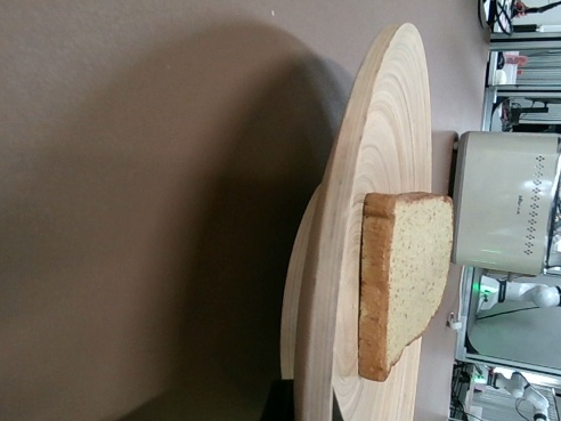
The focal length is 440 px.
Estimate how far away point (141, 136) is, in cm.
13.5
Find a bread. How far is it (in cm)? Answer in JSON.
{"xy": [406, 226], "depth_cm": 21.7}
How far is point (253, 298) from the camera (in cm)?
20.4
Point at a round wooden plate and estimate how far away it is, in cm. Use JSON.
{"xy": [381, 154], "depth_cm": 22.1}
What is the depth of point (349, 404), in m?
0.21
